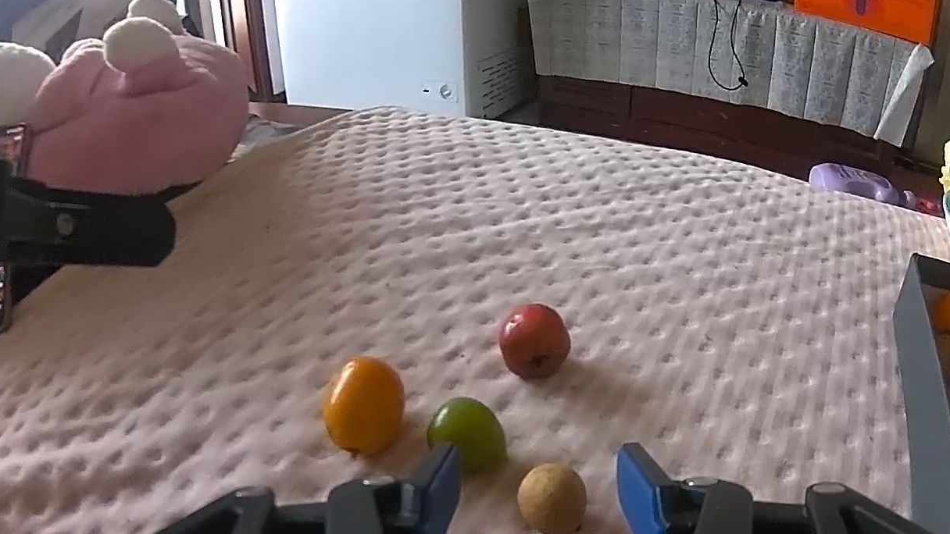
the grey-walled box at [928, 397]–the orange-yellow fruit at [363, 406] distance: 22.8 cm
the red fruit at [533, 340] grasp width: 3.0 cm
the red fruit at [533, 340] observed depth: 24.4 cm
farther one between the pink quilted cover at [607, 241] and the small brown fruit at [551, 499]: the pink quilted cover
